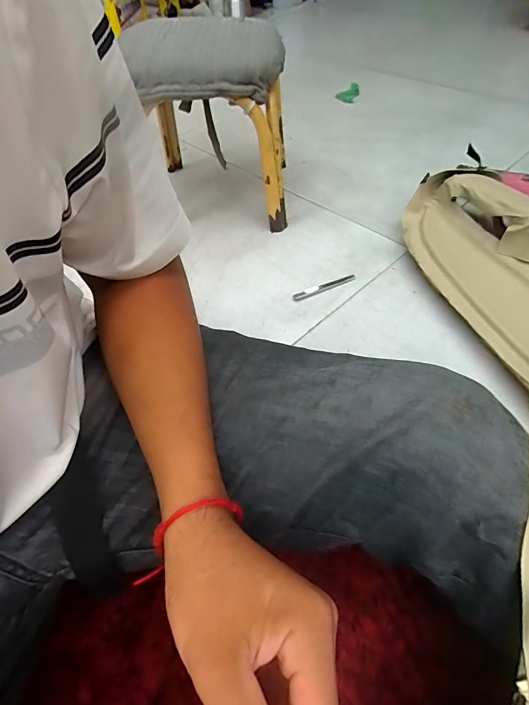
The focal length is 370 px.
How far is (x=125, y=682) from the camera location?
1.126ft

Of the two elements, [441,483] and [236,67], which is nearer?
[441,483]

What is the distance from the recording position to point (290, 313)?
0.633 m

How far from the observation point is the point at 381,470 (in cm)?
25.9

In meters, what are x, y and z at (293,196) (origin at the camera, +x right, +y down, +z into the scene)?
(0.066, -0.360, 0.861)

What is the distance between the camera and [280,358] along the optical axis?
32.2cm

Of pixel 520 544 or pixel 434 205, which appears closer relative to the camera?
pixel 520 544

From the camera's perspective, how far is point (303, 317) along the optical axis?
0.624 metres

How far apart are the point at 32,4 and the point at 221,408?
0.247 meters

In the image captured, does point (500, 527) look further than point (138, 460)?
No

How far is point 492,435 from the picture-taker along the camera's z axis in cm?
25.1

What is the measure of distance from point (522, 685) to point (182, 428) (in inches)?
9.60

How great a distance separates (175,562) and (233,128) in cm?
114.5

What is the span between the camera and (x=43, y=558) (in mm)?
290

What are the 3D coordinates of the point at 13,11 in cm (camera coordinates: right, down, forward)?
(-9.7, -13.1, 14.3)

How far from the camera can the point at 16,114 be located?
16.0 centimetres

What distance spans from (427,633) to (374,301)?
45.3cm

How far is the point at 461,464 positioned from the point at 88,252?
29.5 centimetres

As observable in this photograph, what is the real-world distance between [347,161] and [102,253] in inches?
31.84

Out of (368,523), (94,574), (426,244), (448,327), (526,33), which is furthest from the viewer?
(526,33)

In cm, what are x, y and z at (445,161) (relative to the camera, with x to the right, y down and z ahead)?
(40.4, -42.7, 83.2)

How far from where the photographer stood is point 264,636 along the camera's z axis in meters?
0.181

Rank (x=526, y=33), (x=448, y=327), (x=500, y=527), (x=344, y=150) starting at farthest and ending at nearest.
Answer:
(x=526, y=33) > (x=344, y=150) > (x=448, y=327) > (x=500, y=527)
